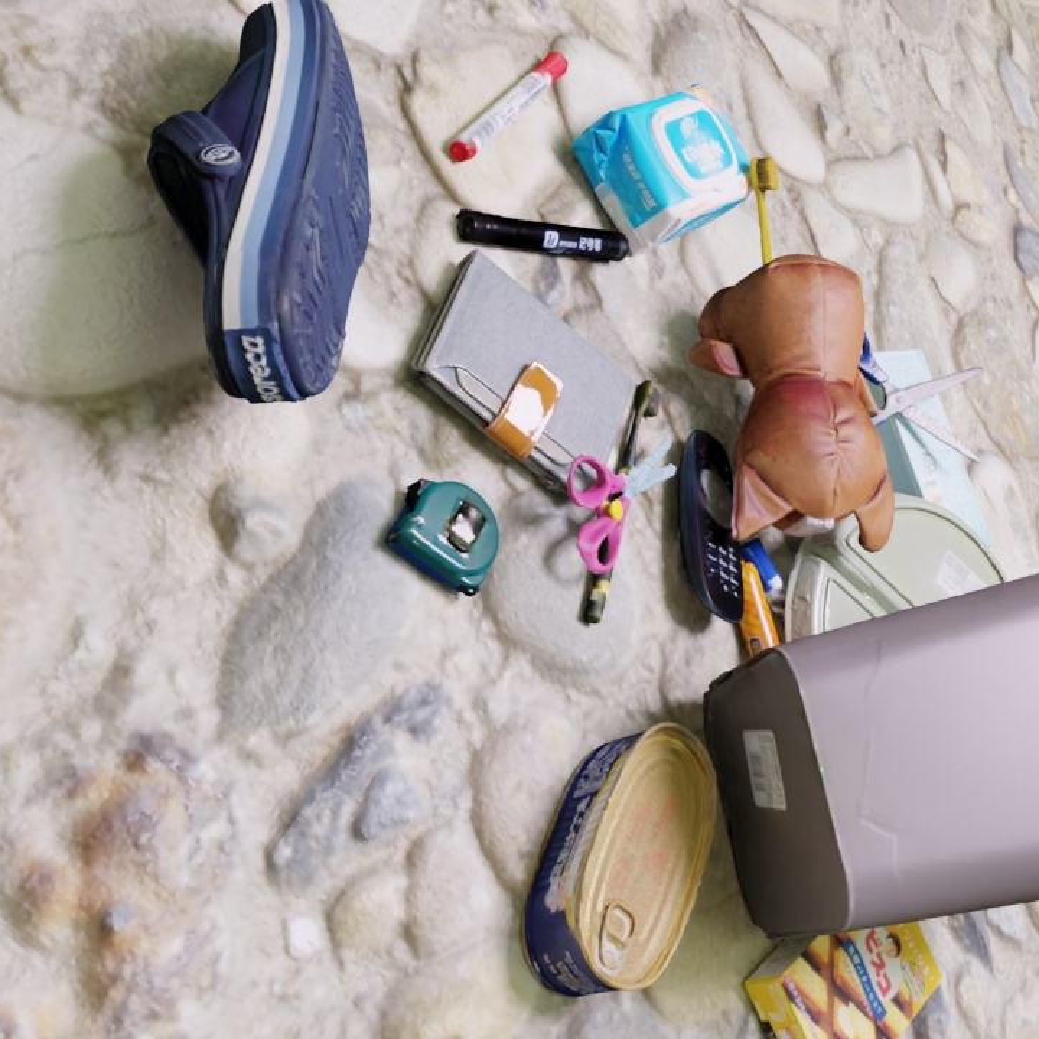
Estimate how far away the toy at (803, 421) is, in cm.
88.3
